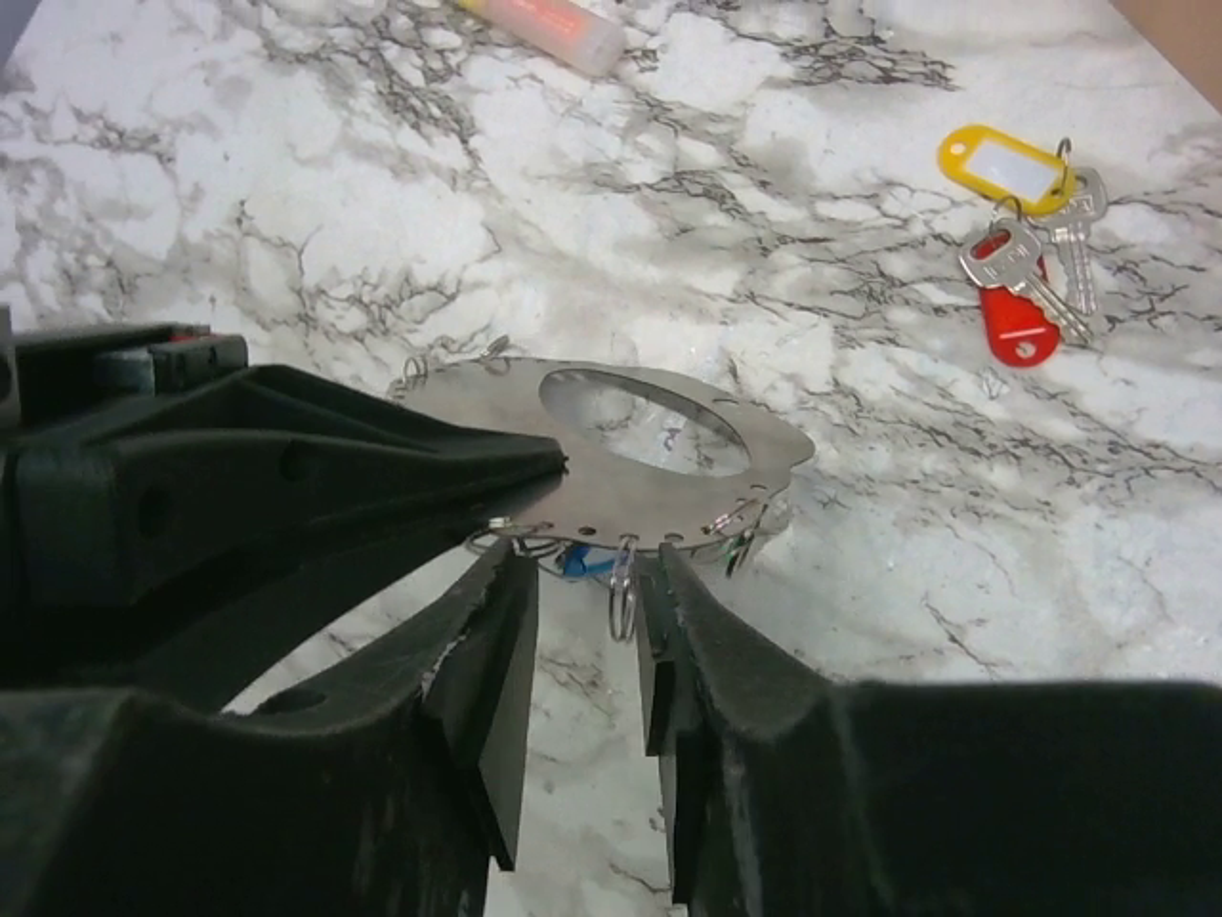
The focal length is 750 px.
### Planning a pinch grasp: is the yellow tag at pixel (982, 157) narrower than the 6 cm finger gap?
yes

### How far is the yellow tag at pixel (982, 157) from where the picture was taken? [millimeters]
270

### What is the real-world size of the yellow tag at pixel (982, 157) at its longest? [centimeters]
5

